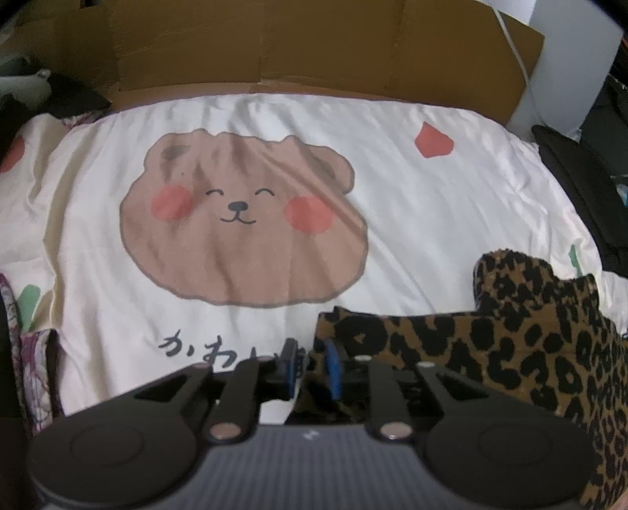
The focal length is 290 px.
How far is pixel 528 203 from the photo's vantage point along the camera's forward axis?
0.25 metres

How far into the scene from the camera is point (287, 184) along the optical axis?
220 millimetres

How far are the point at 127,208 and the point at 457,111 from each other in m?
0.42

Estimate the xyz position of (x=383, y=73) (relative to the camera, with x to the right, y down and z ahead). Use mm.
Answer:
(107, -299, 341)

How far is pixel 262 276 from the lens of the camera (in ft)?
0.59

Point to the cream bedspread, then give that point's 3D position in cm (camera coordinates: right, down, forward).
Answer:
(431, 219), at (10.0, -4.8, 22.2)

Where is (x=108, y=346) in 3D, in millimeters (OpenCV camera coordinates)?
(-123, 42, 143)

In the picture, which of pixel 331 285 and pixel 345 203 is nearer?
pixel 331 285

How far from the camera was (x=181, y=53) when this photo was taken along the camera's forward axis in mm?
326

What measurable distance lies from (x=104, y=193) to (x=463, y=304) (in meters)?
0.30

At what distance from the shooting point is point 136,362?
0.14 metres

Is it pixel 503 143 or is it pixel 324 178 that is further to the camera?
pixel 503 143

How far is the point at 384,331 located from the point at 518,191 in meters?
0.26

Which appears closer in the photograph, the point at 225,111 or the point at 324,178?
the point at 324,178

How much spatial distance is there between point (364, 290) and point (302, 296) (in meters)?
0.04

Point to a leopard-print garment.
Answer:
(510, 345)

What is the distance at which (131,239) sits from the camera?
0.598ft

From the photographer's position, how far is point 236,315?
0.17 metres

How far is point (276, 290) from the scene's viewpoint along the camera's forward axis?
17.6 centimetres
